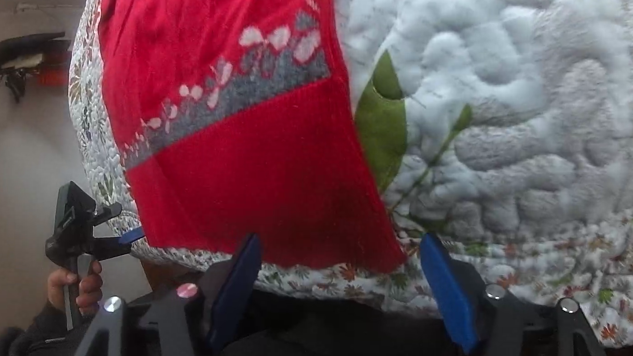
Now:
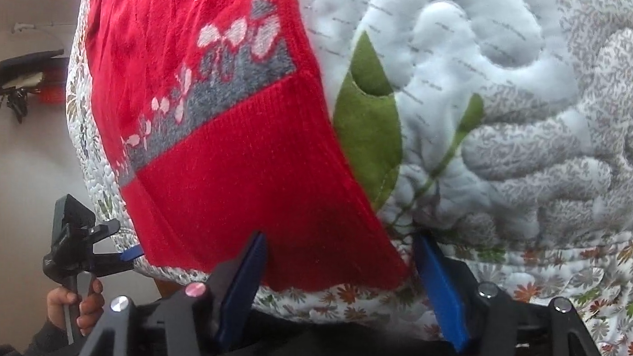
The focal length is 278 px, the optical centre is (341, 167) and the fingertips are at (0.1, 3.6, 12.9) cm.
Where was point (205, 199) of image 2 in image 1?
[231, 177]
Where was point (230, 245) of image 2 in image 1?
[247, 222]
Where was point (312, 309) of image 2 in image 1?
[315, 285]
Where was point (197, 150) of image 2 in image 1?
[230, 133]
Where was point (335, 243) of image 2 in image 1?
[344, 220]
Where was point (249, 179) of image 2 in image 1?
[277, 160]
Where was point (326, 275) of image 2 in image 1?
[332, 252]
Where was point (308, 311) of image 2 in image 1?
[311, 286]
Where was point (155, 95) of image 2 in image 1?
[185, 83]
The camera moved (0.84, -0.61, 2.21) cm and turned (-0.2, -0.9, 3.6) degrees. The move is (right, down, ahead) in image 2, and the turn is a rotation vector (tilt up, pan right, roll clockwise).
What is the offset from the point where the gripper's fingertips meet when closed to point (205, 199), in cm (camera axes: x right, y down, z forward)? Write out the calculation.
Match in image 1: (231, 177)
Lens distortion: too large to triangulate
Depth by eye ≈ 13.6 cm
Right of the camera ≈ -7.3 cm
Down from the camera ≈ 1.7 cm
From the fingertips = (right, down, depth) - fingertips = (-7.3, 1.7, 13.6) - (0.1, 3.6, 12.9) = (-7.4, -1.9, 0.7) cm
Between the fingers? no
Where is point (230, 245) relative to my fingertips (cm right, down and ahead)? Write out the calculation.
Match in image 1: (247, 222)
Lens distortion: too large to triangulate
Depth by eye ≈ 15.0 cm
Right of the camera ≈ -6.5 cm
Down from the camera ≈ 4.6 cm
From the fingertips = (right, down, depth) - fingertips = (-6.5, 4.6, 15.0) - (0.1, 3.6, 12.9) = (-6.6, 1.0, 2.1) cm
Between the fingers? no
